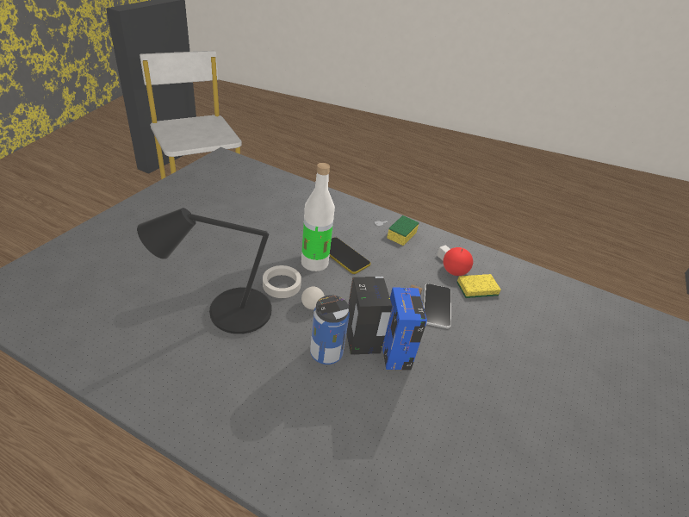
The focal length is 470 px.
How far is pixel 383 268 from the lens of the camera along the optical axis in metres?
1.308

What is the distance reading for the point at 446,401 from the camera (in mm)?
992

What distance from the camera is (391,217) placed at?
1.507 metres

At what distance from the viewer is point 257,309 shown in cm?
111.2

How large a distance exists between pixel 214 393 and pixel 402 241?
2.302 feet

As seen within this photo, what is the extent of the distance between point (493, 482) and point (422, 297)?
48.7 centimetres

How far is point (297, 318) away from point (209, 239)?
1.261 ft

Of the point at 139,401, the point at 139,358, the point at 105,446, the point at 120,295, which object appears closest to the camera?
the point at 139,401

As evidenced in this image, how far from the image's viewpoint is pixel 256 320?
1084mm

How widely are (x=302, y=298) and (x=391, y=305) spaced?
255 millimetres

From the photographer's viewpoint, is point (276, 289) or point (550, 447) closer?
point (550, 447)

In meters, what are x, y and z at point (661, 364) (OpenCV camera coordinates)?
(0.778, 0.261, 1.142)

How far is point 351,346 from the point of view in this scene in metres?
1.044

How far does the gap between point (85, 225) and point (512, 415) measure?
47.60 inches

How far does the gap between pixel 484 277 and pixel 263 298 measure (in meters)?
0.603

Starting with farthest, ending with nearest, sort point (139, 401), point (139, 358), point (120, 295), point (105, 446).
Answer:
point (105, 446) > point (120, 295) > point (139, 358) > point (139, 401)

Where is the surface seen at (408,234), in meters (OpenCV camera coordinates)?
(0.192, -0.071, 1.390)

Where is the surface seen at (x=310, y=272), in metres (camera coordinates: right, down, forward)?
(-0.092, 0.038, 1.260)

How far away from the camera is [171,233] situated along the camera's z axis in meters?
0.897

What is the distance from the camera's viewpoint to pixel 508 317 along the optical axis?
1211 mm

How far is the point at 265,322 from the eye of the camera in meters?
1.095

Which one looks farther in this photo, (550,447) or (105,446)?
(105,446)
